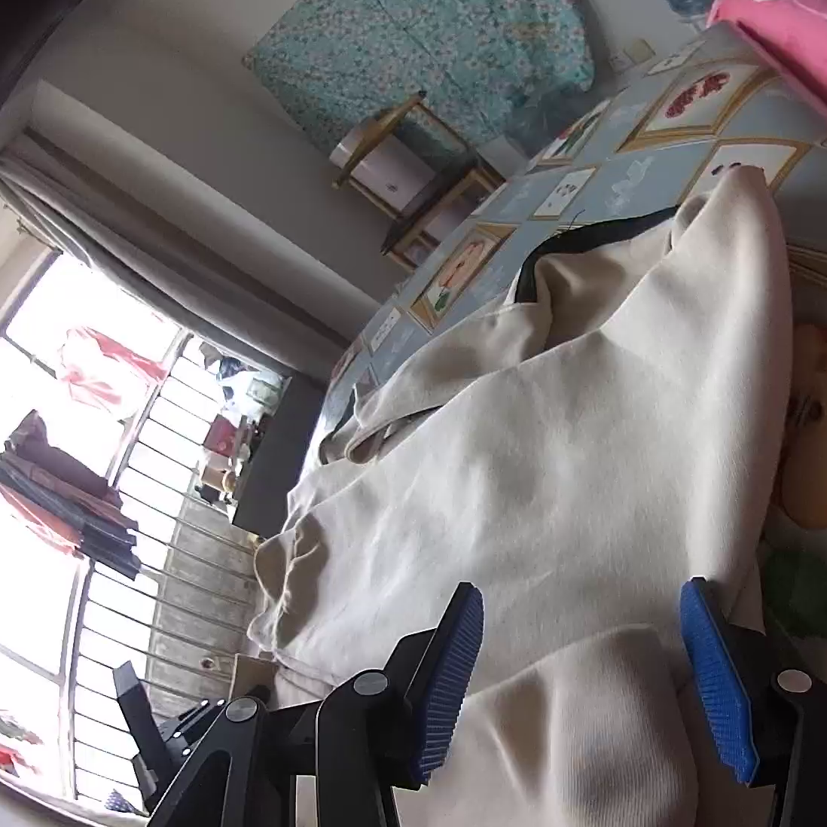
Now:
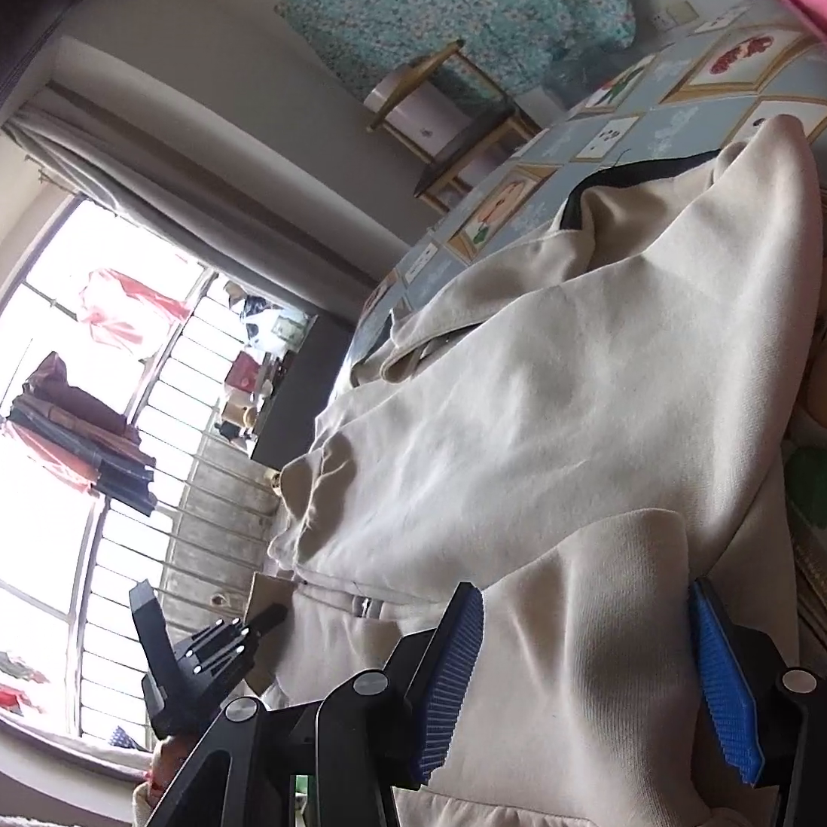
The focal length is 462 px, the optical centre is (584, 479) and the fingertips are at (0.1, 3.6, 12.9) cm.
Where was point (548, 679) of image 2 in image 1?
[532, 790]
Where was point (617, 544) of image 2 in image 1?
[594, 669]
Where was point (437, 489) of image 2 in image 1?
[404, 588]
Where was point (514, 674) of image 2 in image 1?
[496, 782]
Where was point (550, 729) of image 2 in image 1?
out of view
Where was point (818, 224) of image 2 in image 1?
[786, 289]
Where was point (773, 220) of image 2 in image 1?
[737, 290]
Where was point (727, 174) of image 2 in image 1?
[685, 238]
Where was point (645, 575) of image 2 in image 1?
[627, 697]
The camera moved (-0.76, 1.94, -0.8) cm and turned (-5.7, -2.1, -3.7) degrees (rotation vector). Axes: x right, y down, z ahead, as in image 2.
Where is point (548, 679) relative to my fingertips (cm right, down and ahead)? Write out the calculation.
In image 1: (532, 790)
Lens distortion: too large to triangulate
Estimated depth ≈ 13.2 cm
Right of the camera ≈ -1.1 cm
Down from the camera ≈ 6.2 cm
Offset = (right, down, depth) - fingertips = (-1.1, 6.2, 13.2) - (0.1, 3.6, 12.9) = (-1.2, 2.6, 0.3) cm
Between the fingers? no
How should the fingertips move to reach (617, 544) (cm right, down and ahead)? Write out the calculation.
In image 1: (594, 669)
Lens distortion: too large to triangulate
Estimated depth ≈ 11.5 cm
Right of the camera = (x - centre x) × depth / focal length = (617 - 584) × 11.5 / 462 = 0.8 cm
Down from the camera = (y - centre y) × depth / focal length = (544 - 479) × 11.5 / 462 = 1.6 cm
Offset = (right, down, depth) - fingertips = (0.8, 1.6, 11.5) - (0.1, 3.6, 12.9) = (0.7, -2.0, -1.4) cm
Between the fingers? no
